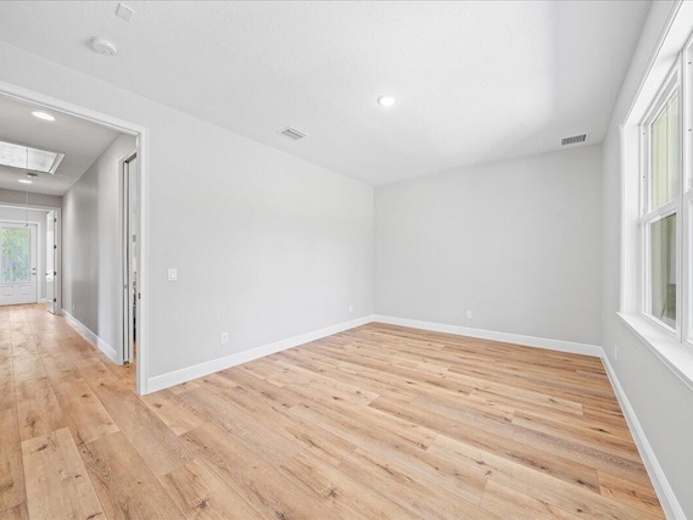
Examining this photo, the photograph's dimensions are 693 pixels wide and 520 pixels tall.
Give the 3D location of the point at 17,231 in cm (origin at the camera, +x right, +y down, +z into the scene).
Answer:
(-867, -75, 808)

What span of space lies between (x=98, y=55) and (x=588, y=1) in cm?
317

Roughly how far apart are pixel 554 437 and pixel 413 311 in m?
3.18

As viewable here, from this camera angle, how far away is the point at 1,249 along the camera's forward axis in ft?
25.7

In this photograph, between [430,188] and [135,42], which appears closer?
[135,42]

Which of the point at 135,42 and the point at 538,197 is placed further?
the point at 538,197

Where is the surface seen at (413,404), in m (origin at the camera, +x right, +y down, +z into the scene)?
(0.57, 1.21, 2.37)

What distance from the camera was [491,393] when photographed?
2516mm

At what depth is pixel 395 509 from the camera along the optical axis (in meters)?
1.38

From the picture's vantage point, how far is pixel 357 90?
2.46 m

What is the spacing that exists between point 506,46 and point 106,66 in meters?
2.90

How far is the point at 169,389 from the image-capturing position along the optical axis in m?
2.76

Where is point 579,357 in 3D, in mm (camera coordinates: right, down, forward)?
(2843, 1181, 3337)

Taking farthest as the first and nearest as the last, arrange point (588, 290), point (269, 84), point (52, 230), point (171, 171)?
1. point (52, 230)
2. point (588, 290)
3. point (171, 171)
4. point (269, 84)

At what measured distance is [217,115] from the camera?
9.71 ft

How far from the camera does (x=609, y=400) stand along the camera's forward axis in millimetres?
2317

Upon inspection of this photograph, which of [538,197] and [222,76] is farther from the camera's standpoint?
[538,197]

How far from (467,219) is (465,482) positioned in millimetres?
3673

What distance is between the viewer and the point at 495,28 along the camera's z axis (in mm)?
1734

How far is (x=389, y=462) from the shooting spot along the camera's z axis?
1.70 meters

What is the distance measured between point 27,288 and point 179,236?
8.69 meters

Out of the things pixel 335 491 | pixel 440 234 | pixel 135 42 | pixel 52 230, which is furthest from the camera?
pixel 52 230

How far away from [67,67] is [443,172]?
14.5 ft
